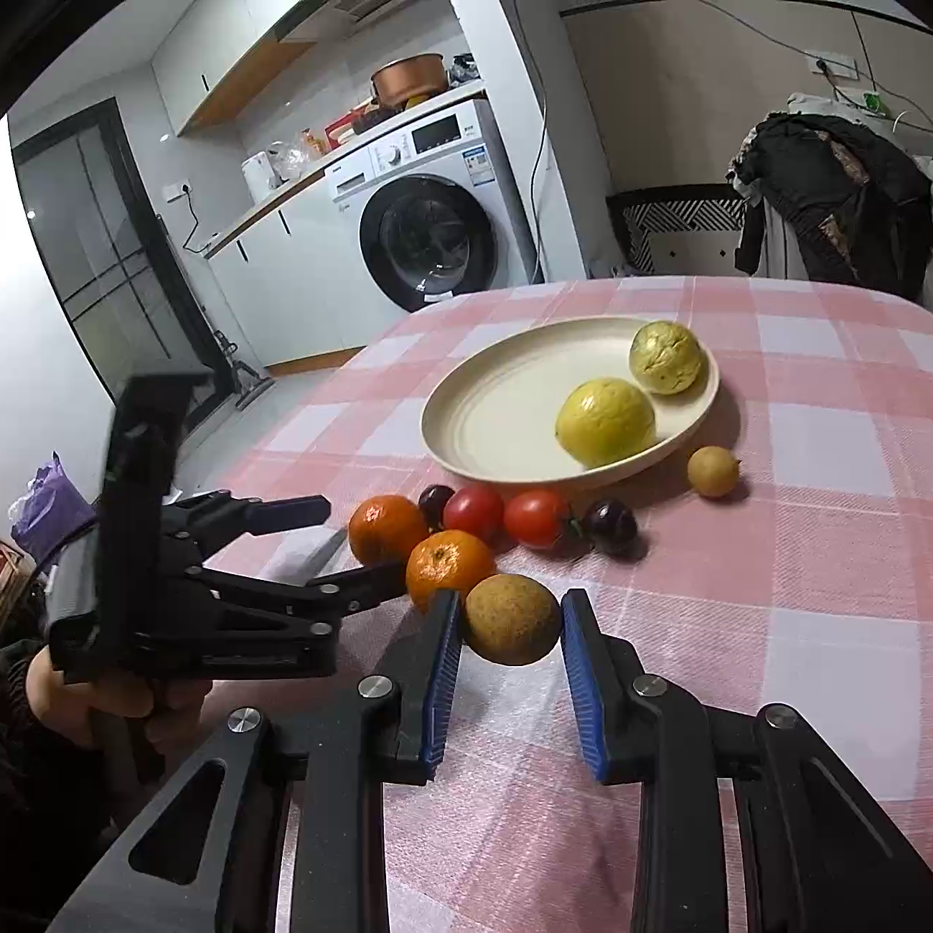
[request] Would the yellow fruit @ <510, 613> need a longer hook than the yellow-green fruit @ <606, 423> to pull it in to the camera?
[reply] No.
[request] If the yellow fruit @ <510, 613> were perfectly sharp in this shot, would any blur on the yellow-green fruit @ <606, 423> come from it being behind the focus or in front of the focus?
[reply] Behind the focus.
